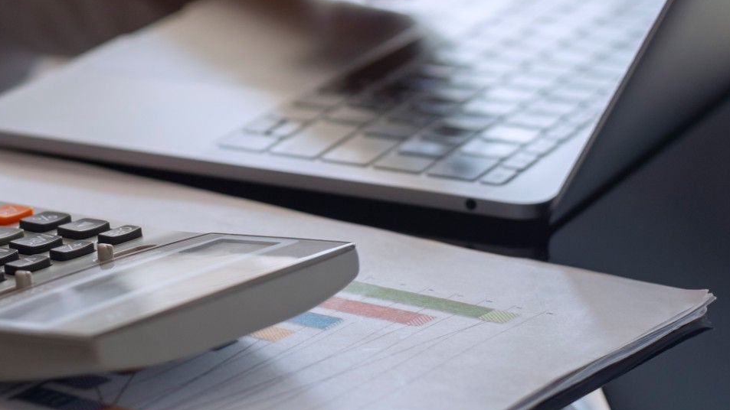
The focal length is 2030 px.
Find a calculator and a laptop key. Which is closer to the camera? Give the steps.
Calculator: at (37, 292), depth ≈ 54.4 cm
Laptop key: at (314, 139), depth ≈ 70.2 cm
Comparison: 54.4 < 70.2
Closer: calculator
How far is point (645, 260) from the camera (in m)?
0.615
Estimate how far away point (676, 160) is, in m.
0.686
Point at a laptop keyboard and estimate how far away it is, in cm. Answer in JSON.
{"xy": [471, 86], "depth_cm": 76.5}
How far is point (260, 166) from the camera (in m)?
0.676
